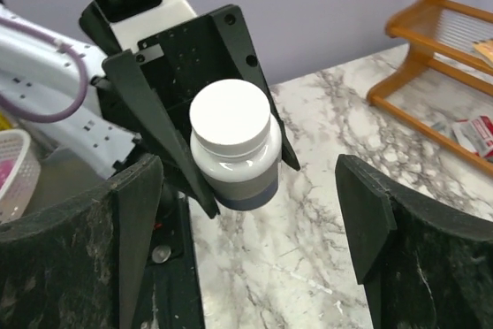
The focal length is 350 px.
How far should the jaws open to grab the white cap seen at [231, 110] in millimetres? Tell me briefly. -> Maybe 38 millimetres.
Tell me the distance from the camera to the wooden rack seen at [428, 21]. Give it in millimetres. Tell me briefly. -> 607 millimetres, roughly.
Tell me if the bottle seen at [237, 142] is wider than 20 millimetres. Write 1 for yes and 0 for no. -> 1
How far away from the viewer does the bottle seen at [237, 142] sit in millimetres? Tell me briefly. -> The depth is 159 millimetres.
